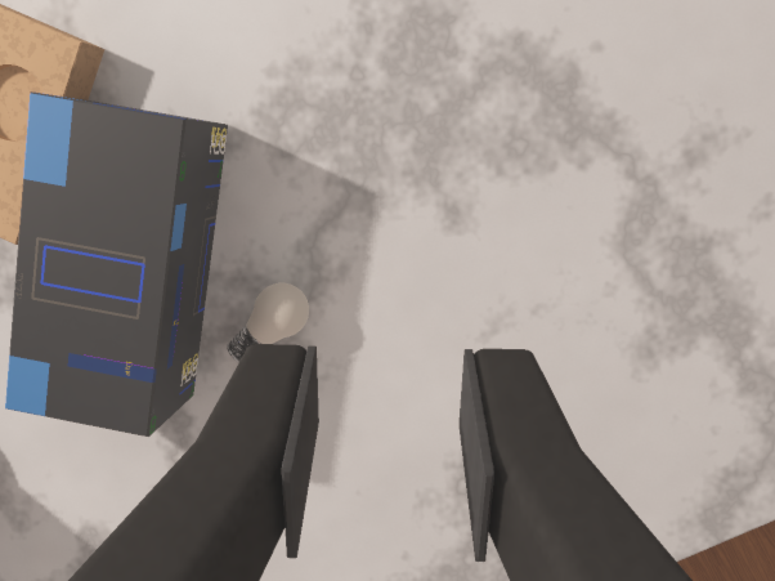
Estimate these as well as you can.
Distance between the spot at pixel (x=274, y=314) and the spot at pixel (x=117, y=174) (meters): 0.084 metres
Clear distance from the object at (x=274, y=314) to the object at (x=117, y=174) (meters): 0.016 metres
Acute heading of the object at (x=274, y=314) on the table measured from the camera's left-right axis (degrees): 46 degrees
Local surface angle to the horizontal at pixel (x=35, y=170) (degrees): 0 degrees
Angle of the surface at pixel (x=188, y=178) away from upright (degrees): 0 degrees
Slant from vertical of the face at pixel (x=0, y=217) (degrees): 90 degrees
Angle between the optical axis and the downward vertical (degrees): 12 degrees
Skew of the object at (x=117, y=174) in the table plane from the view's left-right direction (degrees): 80 degrees
